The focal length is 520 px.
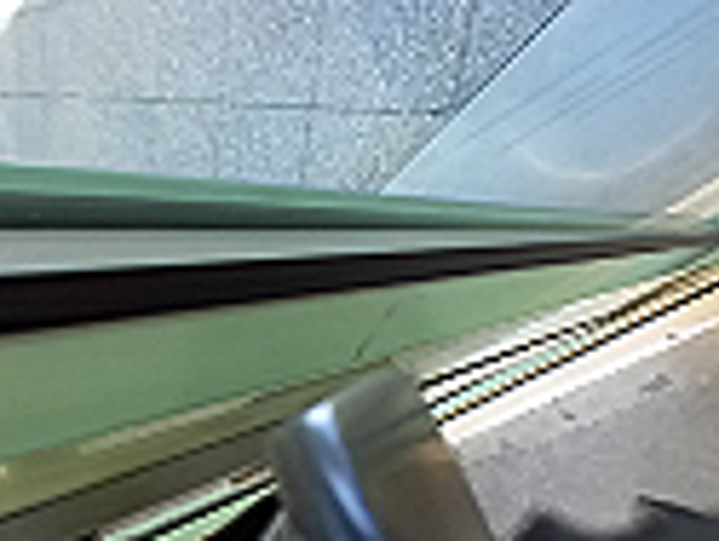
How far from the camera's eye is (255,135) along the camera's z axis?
1356 mm

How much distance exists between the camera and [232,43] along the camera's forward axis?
1295mm

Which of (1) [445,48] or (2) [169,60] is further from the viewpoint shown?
(2) [169,60]

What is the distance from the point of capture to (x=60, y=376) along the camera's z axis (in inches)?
5.62

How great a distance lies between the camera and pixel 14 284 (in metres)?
0.12

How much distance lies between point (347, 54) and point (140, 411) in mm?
1071

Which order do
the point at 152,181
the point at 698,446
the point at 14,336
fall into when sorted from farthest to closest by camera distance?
1. the point at 698,446
2. the point at 152,181
3. the point at 14,336

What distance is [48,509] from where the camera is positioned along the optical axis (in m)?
0.17

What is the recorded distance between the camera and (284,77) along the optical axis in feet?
4.04

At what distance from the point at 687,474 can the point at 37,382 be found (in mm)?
1128

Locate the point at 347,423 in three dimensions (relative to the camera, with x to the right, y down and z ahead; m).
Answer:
(-0.002, 0.028, 0.094)

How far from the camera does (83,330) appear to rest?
0.14m

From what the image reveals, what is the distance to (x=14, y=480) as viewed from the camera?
0.500ft

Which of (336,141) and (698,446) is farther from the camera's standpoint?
(336,141)

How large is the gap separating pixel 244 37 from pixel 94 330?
128.6 cm

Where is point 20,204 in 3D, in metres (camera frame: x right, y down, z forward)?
(-0.085, -0.017, 0.137)

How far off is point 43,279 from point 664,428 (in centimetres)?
111.5

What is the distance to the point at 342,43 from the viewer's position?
1.11 meters

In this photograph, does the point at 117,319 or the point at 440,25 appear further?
the point at 440,25

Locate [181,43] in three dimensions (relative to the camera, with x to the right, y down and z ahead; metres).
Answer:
(-0.468, -0.602, 1.409)

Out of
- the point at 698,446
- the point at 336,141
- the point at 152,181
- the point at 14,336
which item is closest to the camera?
the point at 14,336

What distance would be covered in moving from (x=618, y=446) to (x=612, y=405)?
83 millimetres
